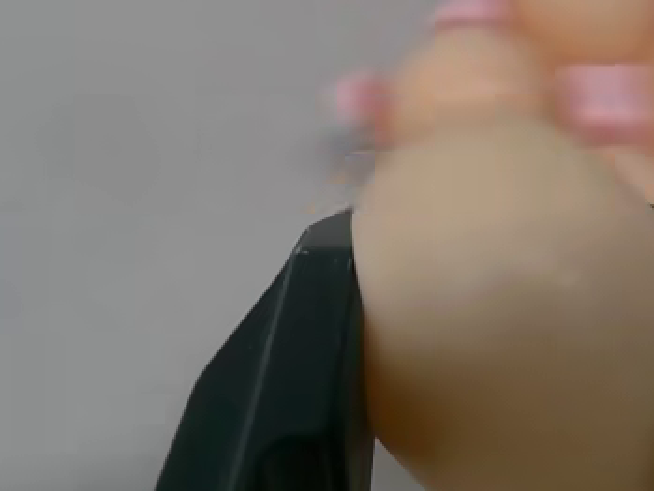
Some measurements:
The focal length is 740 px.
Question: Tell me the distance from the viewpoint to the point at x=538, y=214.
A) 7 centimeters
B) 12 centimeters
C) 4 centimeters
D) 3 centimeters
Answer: A

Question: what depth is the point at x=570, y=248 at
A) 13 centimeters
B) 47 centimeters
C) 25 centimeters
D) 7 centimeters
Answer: D

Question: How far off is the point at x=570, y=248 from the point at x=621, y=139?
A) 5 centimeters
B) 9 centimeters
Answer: B

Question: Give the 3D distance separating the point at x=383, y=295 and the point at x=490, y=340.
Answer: 1 centimeter.

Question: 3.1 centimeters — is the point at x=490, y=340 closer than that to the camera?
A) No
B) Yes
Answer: A

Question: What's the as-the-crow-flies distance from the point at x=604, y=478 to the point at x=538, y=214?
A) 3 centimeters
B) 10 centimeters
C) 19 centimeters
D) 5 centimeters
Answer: A

